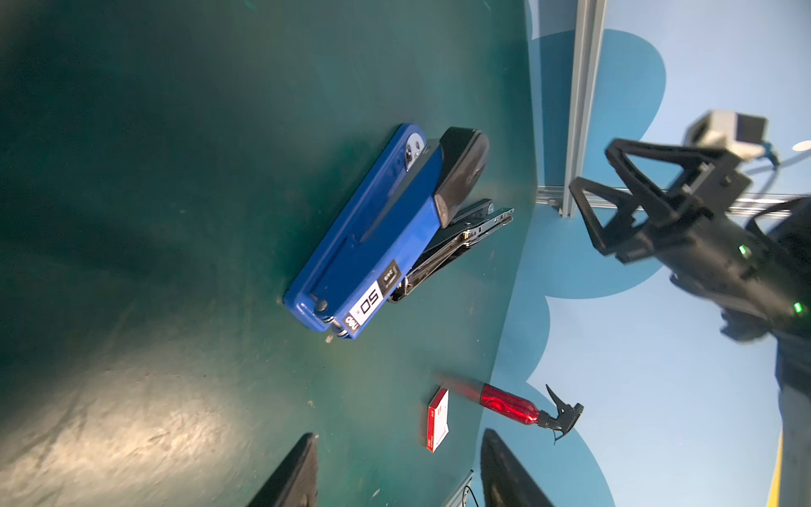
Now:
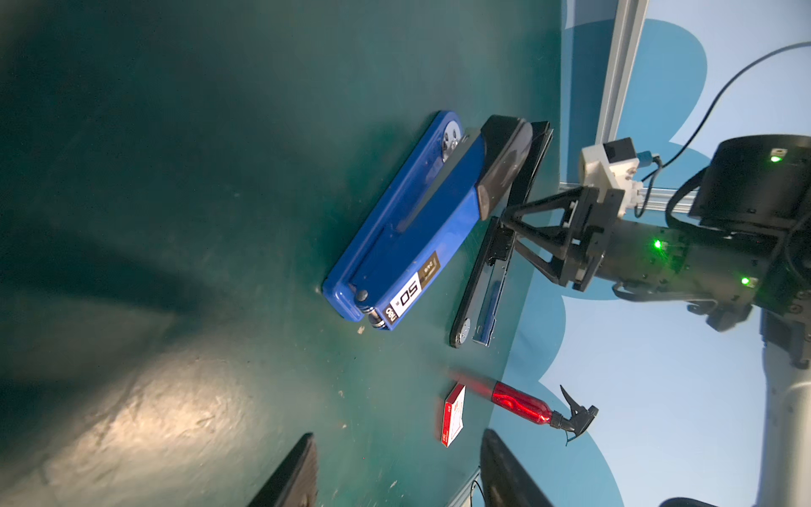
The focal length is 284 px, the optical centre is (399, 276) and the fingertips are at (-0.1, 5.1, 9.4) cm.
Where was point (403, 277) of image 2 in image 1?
[362, 286]
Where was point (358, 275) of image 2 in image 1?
[320, 285]
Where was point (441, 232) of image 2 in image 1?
[400, 241]
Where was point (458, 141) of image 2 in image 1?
[420, 152]
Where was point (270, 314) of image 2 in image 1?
[227, 327]
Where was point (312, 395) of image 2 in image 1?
[279, 406]
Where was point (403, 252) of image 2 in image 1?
[363, 261]
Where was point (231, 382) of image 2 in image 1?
[186, 397]
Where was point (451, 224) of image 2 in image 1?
[410, 233]
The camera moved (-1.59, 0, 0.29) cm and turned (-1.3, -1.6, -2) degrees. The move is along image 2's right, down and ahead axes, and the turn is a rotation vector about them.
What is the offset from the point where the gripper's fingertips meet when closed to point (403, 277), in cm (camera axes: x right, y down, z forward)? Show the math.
In image 1: (362, 286)
Lens distortion: small
With the camera's turn undone = (362, 286) rotated by (1.3, 1.6, 2) degrees = (370, 278)
Disparity in x = 370 - 403 = -33 px
Pixels from centre = 370 - 399 = -29 px
Depth = (focal length * move right - pixels from centre * move ahead) / disparity = (284 * (-1.59) - (-29) * 0.29) / (-33) = (-451.56 - (-8.41)) / (-33) = -443.15 / (-33) = 13.4 cm
Right of the camera = (x - centre x) * depth / focal length = (403 - 399) * 13.4 / 284 = 0.2 cm
Down from the camera = (y - centre y) * depth / focal length = (277 - 276) * 13.4 / 284 = 0.0 cm
From the fingertips = (right, down, depth) - fingertips = (0.2, 0.0, 13.4) - (-0.1, 5.1, 9.4) = (0.3, -5.1, 4.0) cm
If I closed now, would that point be between the fingertips? no
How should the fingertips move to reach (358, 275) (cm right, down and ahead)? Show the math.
In image 1: (320, 285)
Lens distortion: small
With the camera's turn undone = (320, 285) rotated by (1.3, 1.6, 2) degrees = (328, 276)
Disparity in x = 328 - 358 = -30 px
Pixels from centre = 328 - 399 = -71 px
Depth = (focal length * move right - pixels from centre * move ahead) / disparity = (284 * (-1.59) - (-71) * 0.29) / (-30) = (-451.56 - (-20.59)) / (-30) = -430.97 / (-30) = 14.4 cm
Right of the camera = (x - centre x) * depth / focal length = (358 - 399) * 14.4 / 284 = -2.1 cm
Down from the camera = (y - centre y) * depth / focal length = (275 - 276) * 14.4 / 284 = -0.1 cm
From the fingertips = (right, down, depth) - fingertips = (-2.1, -0.1, 14.4) - (-0.1, 5.1, 9.4) = (-2.0, -5.2, 5.0) cm
If I closed now, would that point be between the fingertips? no
